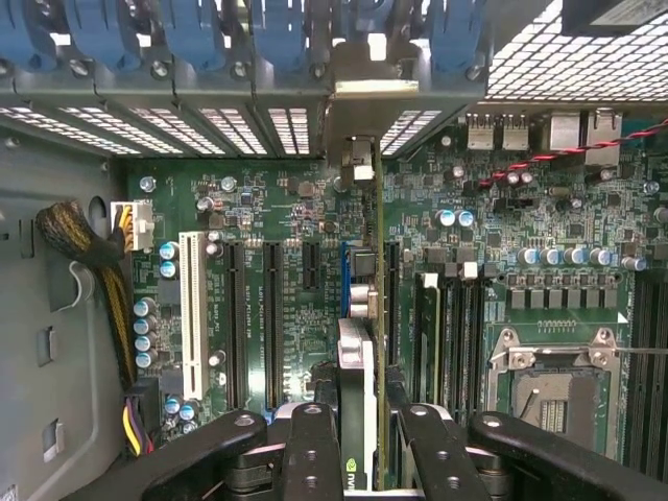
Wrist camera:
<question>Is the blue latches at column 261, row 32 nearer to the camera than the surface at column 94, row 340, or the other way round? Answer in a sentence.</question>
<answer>Depth-wise, of the surface at column 94, row 340 and the blue latches at column 261, row 32, the nearer is the blue latches at column 261, row 32.</answer>
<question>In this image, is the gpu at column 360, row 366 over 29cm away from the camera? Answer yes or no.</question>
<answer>No</answer>
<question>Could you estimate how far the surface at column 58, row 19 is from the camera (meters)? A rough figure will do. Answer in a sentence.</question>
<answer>Relative to the camera, the surface at column 58, row 19 sits at a depth of 0.10m.</answer>
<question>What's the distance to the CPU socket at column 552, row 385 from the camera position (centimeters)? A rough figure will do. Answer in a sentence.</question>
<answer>The depth of the CPU socket at column 552, row 385 is 23cm.</answer>
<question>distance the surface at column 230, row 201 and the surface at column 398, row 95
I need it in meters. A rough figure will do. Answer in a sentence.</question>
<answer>Measured in 3D, the distance from the surface at column 230, row 201 to the surface at column 398, row 95 is 0.13m.</answer>
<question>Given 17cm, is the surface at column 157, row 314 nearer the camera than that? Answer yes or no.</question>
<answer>No</answer>
